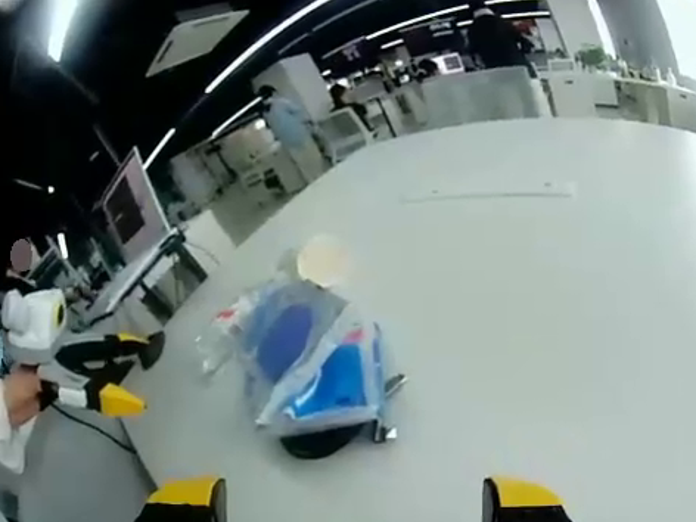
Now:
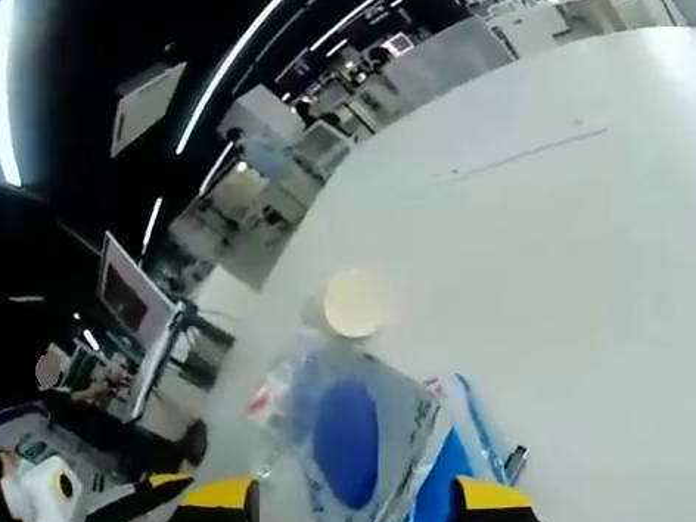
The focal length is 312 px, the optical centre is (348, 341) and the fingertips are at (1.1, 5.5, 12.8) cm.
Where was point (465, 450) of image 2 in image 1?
[362, 360]
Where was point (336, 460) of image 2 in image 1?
[273, 356]
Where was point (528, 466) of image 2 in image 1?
[404, 389]
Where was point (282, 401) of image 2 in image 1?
[244, 318]
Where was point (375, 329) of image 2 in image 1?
[332, 284]
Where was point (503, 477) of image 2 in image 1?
[383, 387]
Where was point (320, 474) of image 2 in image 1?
[258, 369]
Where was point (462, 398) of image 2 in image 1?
[371, 335]
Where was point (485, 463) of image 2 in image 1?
[373, 372]
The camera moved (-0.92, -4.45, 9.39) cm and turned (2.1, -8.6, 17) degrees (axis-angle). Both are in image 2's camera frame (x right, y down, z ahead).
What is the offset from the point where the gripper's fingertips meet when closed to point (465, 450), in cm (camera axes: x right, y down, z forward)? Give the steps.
Same point in image 1: (362, 360)
Lens distortion: too large to triangulate
Estimated depth ≈ 15.5 cm
Right of the camera ≈ 6.4 cm
Down from the camera ≈ 6.0 cm
From the fingertips = (right, down, depth) - fingertips = (6.4, 6.0, 15.5) - (1.1, 5.5, 12.8) = (5.3, 0.5, 2.7) cm
Would the fingertips close on that exact spot? no
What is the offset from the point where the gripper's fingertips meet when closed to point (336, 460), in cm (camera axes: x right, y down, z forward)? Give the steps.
Same point in image 1: (273, 356)
Lens distortion: too large to triangulate
Estimated depth ≈ 19.6 cm
Right of the camera ≈ -0.8 cm
Down from the camera ≈ 7.9 cm
From the fingertips = (right, down, depth) - fingertips = (-0.8, 7.9, 19.6) - (1.1, 5.5, 12.8) = (-1.9, 2.4, 6.8) cm
Would the fingertips close on that exact spot? no
